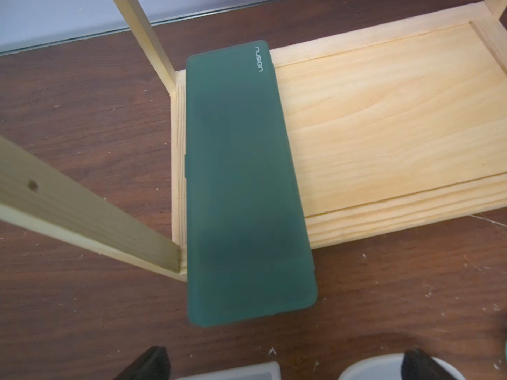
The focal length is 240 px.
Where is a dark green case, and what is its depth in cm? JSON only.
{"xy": [251, 278], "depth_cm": 13.1}
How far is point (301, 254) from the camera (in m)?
0.133
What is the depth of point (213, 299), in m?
0.129
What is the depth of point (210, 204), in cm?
15.0
